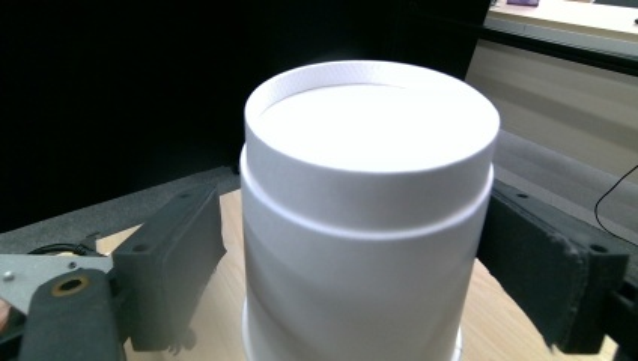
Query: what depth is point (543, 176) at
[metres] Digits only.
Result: 1.68
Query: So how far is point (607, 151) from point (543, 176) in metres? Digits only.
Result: 0.45
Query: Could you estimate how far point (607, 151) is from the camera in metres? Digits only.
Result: 1.24
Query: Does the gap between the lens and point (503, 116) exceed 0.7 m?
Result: Yes.
